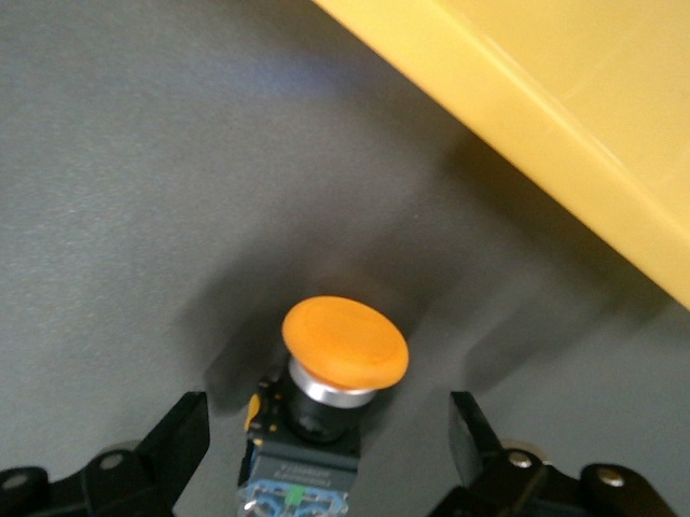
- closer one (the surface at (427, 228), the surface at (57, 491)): the surface at (57, 491)
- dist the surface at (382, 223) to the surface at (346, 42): 5.3 centimetres
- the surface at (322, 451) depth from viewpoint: 12.6 centimetres
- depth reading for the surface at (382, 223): 13.4 centimetres
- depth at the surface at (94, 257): 12.9 centimetres
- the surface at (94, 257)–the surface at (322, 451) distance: 9.3 centimetres
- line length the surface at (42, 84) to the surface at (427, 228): 11.7 centimetres
